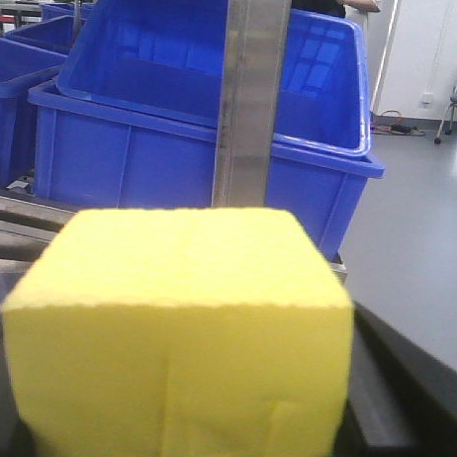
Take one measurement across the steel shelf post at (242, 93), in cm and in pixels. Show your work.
Actual size ~ 6.1 cm
Edge pixels: (221, 92), (277, 96)
Size in the image = sqrt((277 - 221)**2 + (96 - 92)**2) = 56 px
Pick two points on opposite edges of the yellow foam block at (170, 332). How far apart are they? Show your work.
Actual size ~ 5.3 cm
Edge pixels: (3, 332), (352, 332)
Size in the image = 352 - 3 = 349 px
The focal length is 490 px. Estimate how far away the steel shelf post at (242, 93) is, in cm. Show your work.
Depth = focal length * actual size / size in the image = 490 * 6.1 / 56 = 53.4 cm
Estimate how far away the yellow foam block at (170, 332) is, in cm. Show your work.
Depth = focal length * actual size / size in the image = 490 * 5.3 / 349 = 7.4 cm
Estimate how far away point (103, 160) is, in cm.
65.5
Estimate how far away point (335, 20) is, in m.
0.867
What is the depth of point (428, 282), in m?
2.319
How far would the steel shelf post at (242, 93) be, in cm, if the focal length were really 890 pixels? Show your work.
Depth = focal length * actual size / size in the image = 890 * 6.1 / 56 = 96.9 cm
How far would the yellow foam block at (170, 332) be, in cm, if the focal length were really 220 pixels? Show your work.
Depth = focal length * actual size / size in the image = 220 * 5.3 / 349 = 3.3 cm
